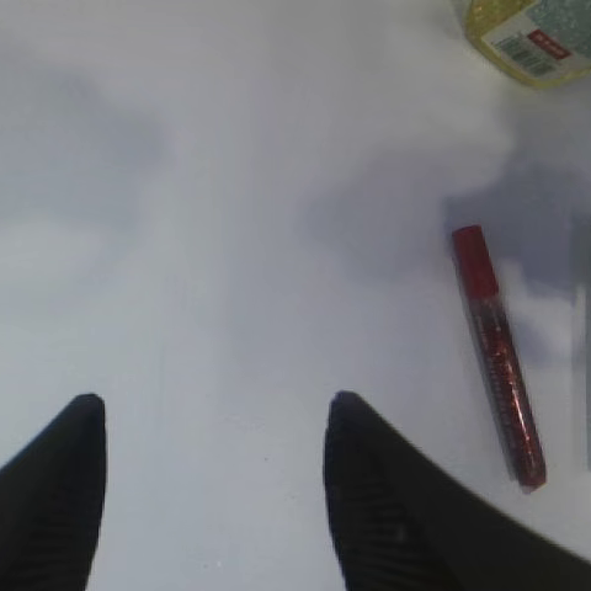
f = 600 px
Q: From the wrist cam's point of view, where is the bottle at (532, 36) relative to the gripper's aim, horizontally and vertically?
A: 13 cm to the right, 7 cm up
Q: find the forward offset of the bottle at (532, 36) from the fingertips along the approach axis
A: 17 cm
